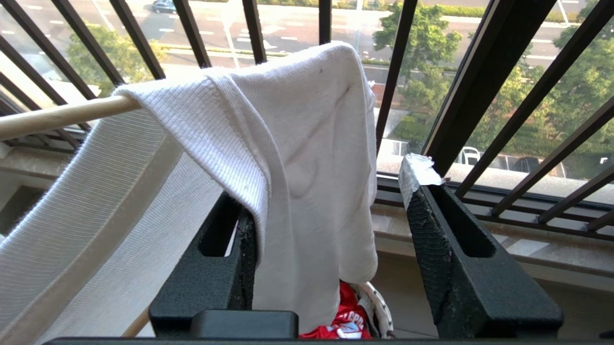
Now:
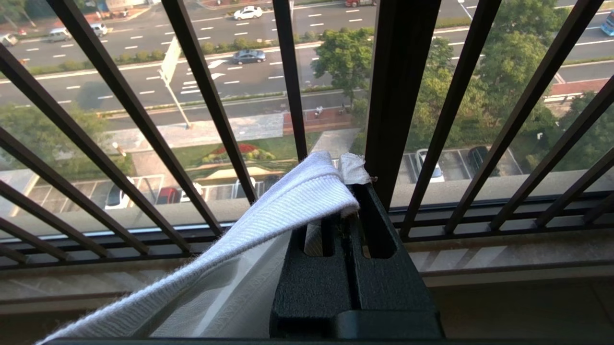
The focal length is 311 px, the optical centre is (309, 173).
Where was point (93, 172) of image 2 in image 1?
hidden
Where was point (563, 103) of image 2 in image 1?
out of view
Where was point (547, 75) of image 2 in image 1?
out of view
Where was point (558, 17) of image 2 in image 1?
out of view
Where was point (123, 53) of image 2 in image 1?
out of view
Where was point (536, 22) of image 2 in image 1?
out of view
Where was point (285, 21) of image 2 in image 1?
out of view
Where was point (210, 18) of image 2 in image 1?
out of view
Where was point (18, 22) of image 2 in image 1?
out of view
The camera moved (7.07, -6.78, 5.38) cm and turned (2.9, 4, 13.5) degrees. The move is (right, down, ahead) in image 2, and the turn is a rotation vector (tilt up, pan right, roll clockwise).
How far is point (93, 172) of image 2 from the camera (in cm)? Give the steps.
Same point in image 1: hidden, so can't triangulate
Depth ≈ 71.3 cm
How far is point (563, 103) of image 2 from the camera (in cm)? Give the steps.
Same point in image 1: out of view, so can't triangulate
Depth ≈ 55.3 cm
